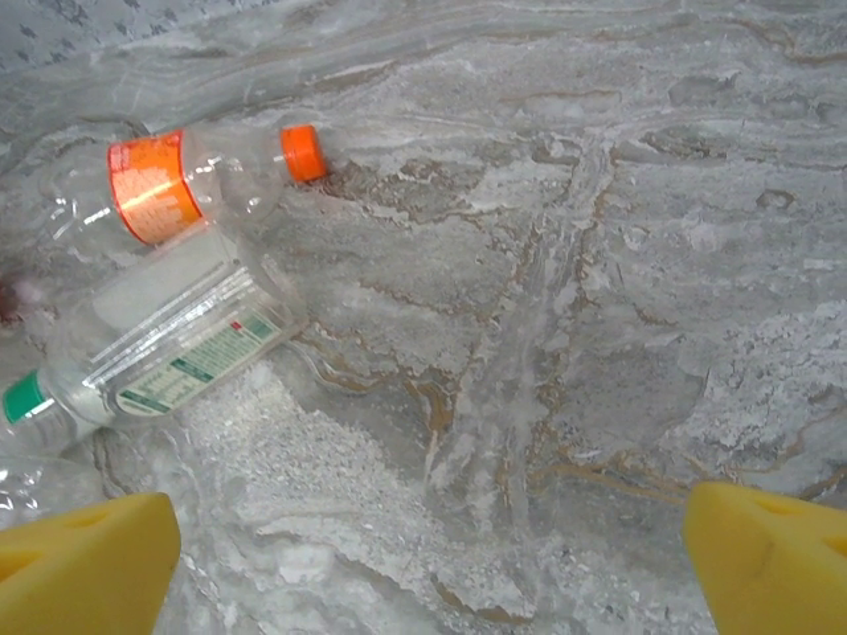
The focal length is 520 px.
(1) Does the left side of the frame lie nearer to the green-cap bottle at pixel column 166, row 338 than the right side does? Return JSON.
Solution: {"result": "yes"}
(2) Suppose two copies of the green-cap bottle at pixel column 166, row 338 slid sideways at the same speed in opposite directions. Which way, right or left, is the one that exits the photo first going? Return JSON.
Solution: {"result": "left"}
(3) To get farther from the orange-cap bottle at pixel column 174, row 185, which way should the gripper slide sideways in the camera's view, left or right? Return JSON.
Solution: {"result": "right"}
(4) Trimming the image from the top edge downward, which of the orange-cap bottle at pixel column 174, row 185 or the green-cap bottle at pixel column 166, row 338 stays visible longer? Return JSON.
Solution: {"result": "the green-cap bottle"}
